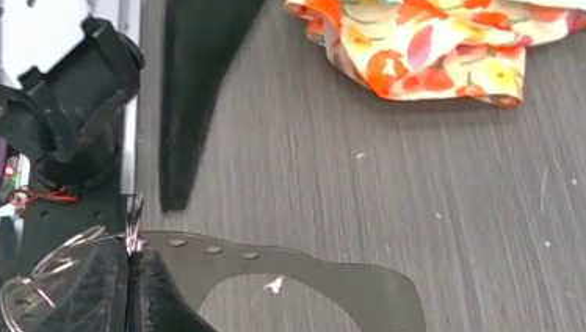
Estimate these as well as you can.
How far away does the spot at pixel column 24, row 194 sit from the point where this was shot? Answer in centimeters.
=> 47.3 centimeters
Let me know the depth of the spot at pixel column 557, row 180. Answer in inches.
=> 21.1 inches
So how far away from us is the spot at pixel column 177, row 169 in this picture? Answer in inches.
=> 5.2 inches
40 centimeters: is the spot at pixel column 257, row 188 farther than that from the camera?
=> yes
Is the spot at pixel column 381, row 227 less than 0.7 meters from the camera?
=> yes
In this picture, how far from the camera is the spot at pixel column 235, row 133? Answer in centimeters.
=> 52.8 centimeters
